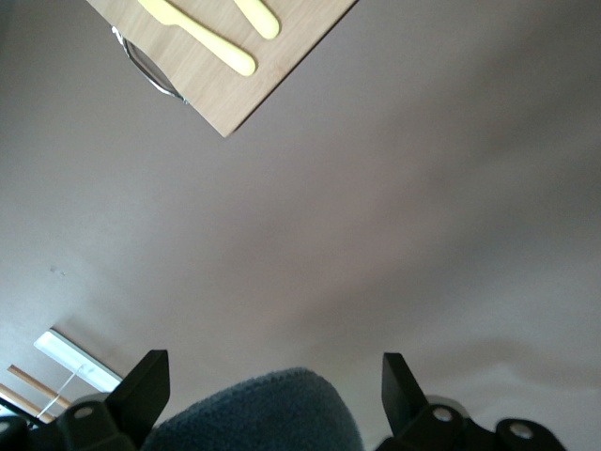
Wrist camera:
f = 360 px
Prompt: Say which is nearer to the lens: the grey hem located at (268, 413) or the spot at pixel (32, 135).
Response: the grey hem located at (268, 413)

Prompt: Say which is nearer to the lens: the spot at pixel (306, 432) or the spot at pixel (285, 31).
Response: the spot at pixel (306, 432)

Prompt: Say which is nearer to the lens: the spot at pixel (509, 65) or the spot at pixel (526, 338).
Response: the spot at pixel (509, 65)

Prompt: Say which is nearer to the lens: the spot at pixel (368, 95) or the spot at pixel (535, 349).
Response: the spot at pixel (368, 95)

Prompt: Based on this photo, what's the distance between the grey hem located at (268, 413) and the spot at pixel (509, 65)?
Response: approx 15 in

